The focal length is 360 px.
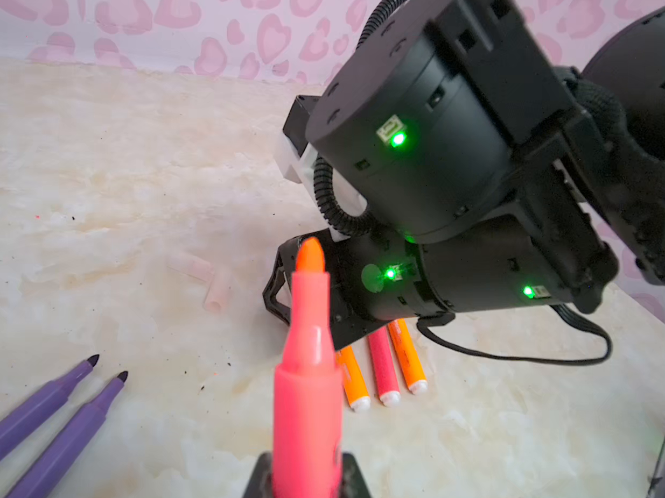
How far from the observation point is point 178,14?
540 mm

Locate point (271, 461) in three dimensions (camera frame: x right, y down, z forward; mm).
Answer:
(-13, 40, 71)

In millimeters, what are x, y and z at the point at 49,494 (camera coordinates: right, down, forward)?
(-140, 114, 163)

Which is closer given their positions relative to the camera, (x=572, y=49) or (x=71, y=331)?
(x=71, y=331)

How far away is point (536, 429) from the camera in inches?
12.51

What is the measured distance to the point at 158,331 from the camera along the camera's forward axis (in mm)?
244

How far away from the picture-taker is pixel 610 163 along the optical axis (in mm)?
127

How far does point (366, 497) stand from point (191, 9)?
655 millimetres

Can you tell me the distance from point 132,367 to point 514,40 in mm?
246

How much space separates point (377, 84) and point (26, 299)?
0.255 metres

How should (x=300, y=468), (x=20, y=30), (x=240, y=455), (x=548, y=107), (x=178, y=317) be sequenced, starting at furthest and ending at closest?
1. (x=20, y=30)
2. (x=178, y=317)
3. (x=240, y=455)
4. (x=548, y=107)
5. (x=300, y=468)

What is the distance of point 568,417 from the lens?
0.343 m

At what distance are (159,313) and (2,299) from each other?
0.096m

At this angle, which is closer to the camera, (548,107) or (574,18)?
(548,107)

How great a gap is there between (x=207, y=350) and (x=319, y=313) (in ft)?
0.673

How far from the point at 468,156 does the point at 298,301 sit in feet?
0.261

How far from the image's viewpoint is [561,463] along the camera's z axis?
11.95 inches

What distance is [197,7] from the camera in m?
0.553

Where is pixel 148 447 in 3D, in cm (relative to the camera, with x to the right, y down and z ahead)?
(-10.5, 10.6, 19.3)

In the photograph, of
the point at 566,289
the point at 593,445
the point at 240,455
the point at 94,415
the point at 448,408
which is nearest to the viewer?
the point at 566,289

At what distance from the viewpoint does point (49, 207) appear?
11.10 inches

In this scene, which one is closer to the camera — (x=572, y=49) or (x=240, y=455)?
(x=240, y=455)

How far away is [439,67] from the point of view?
111 mm
